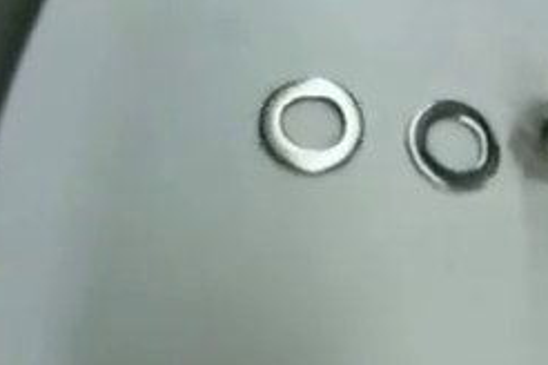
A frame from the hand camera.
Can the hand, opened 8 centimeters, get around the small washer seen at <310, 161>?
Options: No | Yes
Yes

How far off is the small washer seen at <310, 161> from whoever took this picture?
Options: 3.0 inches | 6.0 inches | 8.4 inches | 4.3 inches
6.0 inches

